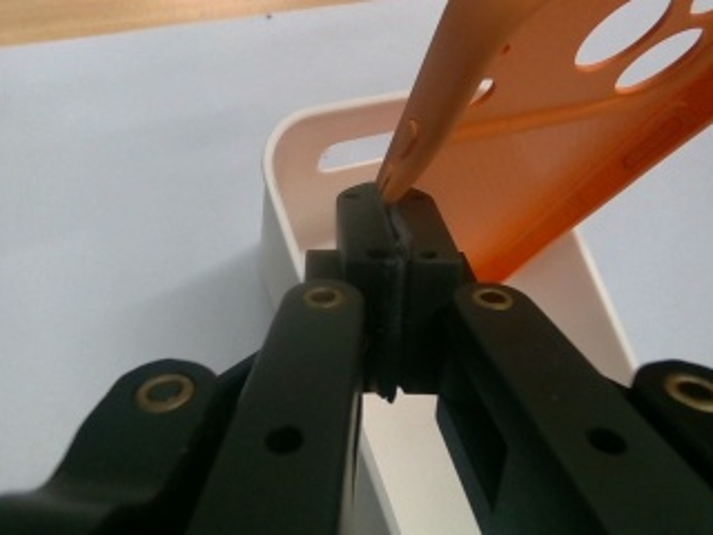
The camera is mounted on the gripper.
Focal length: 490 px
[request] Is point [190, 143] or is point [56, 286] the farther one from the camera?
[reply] Point [190, 143].
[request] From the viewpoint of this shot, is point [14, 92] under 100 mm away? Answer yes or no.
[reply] No.
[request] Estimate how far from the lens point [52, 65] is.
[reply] About 229 mm.
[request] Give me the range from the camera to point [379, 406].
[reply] About 222 mm.
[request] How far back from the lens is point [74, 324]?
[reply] About 201 mm.
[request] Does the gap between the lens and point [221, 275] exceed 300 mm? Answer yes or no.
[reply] No.
